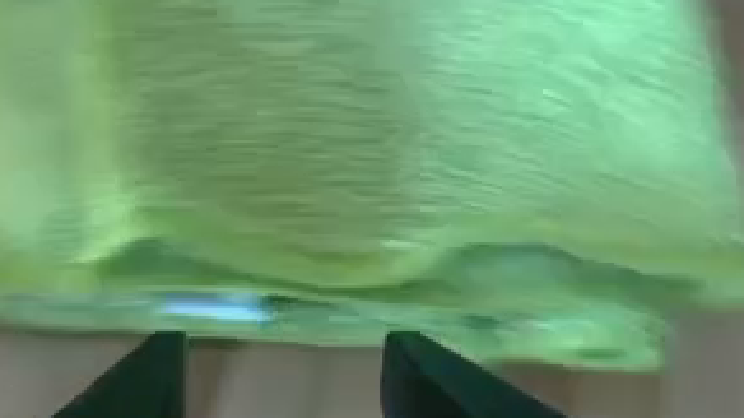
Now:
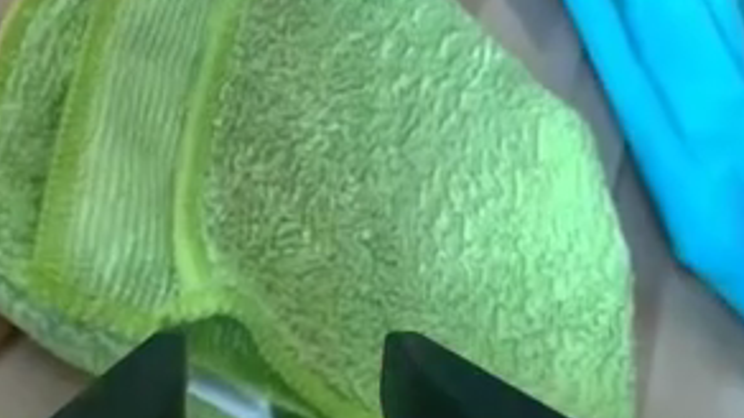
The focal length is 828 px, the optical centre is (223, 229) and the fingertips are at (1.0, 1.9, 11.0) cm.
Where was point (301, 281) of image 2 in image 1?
[257, 157]
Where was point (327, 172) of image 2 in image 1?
[268, 26]
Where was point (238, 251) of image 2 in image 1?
[166, 159]
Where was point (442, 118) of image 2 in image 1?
out of view
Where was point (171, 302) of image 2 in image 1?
[96, 240]
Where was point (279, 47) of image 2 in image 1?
out of view
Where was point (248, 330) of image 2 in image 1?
[185, 241]
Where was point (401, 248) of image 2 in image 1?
[385, 68]
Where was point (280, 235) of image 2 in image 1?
[219, 120]
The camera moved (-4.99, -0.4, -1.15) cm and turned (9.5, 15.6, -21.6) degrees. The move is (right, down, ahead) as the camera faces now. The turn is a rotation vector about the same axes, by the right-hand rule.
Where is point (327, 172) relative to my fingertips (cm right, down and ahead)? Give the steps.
Match in image 1: (268, 26)
Lens distortion: small
Corrected for the turn = (268, 26) rotated by (-9.5, -15.6, 21.6) degrees = (92, 151)
Disparity in x = 92 - 327 = -235 px
Pixels from centre = 92 - 223 = -131 px
Depth = (focal length · move right - pixels from centre · move ahead) / disparity = (828 · (-4.99) - (-131) · (-1.15)) / (-235) = (-4131.72 - 150.65) / (-235) = -4282.37 / (-235) = 18.2 cm
Right of the camera = (x - centre x) · depth / focal length = (327 - 223) · 18.2 / 828 = 2.3 cm
Down from the camera = (y - centre y) · depth / focal length = (172 - 229) · 18.2 / 828 = -1.3 cm
From the fingertips = (right, down, depth) - fingertips = (2.3, -1.3, 18.2) - (1.0, 1.9, 11.0) = (1.3, -3.2, 7.2) cm
If I closed now, would that point be between the fingertips? no
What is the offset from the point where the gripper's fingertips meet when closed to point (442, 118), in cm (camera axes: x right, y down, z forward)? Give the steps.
Match in image 1: out of view, so can't triangulate
Depth by eye ≈ 22.2 cm
Right of the camera = (x - centre x) · depth / focal length = (442 - 223) · 22.2 / 828 = 5.9 cm
Down from the camera = (y - centre y) · depth / focal length = (118 - 229) · 22.2 / 828 = -3.0 cm
From the fingertips = (right, down, depth) - fingertips = (5.9, -3.0, 22.2) - (1.0, 1.9, 11.0) = (4.9, -4.9, 11.2) cm
If I closed now, would that point be between the fingertips? no
